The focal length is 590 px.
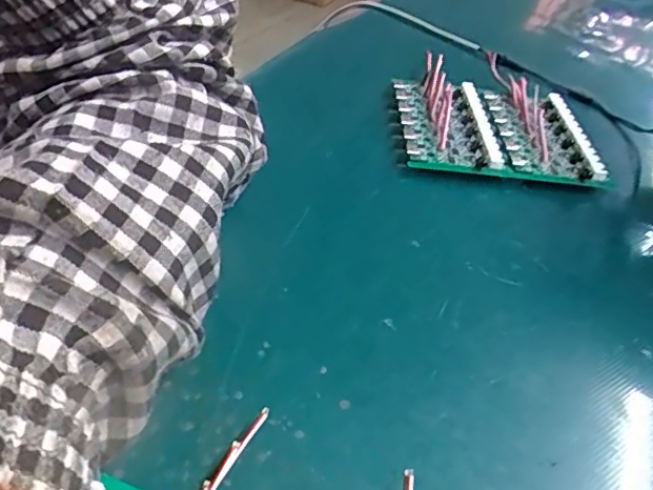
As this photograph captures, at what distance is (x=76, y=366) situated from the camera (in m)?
0.15

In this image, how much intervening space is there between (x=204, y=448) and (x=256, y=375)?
0.04m

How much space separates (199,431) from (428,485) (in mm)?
82

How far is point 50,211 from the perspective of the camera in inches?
6.28

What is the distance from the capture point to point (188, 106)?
0.22 metres

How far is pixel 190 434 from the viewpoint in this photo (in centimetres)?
20.8

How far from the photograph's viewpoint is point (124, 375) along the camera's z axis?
16.2 cm

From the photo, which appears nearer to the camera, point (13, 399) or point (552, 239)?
point (13, 399)

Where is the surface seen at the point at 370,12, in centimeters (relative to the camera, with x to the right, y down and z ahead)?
(4.0, -21.0, 53.4)

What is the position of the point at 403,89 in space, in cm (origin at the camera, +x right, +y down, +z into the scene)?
(5.2, -10.4, 39.9)

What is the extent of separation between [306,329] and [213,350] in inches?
1.59

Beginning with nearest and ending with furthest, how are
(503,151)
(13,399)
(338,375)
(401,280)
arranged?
(13,399), (338,375), (401,280), (503,151)

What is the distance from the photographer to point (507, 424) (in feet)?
0.74

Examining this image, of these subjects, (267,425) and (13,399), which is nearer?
(13,399)

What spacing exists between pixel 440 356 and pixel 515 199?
0.434ft

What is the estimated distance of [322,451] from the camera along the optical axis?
0.688 ft

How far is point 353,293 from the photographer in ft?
0.88

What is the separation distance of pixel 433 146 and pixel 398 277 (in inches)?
4.27

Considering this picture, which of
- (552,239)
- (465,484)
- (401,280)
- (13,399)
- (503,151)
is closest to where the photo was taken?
(13,399)

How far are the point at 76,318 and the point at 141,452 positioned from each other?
71mm

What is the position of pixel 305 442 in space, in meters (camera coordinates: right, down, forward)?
(-0.008, 0.070, 0.212)

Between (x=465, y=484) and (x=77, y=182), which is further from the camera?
(x=465, y=484)

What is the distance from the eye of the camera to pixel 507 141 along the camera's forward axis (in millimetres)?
366
